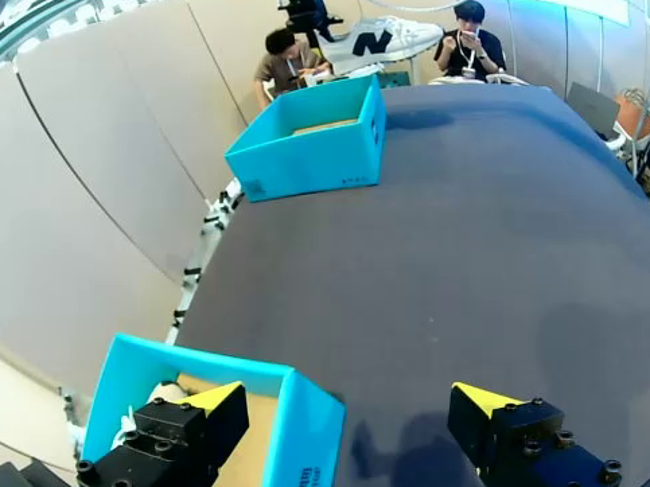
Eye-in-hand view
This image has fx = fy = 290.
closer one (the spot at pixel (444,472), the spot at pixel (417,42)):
the spot at pixel (444,472)
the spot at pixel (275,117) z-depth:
77 cm
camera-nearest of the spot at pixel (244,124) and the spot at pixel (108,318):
the spot at pixel (108,318)
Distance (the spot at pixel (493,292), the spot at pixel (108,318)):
149 cm
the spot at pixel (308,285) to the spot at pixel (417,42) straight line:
56 cm
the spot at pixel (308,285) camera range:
43 cm
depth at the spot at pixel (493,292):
33 cm
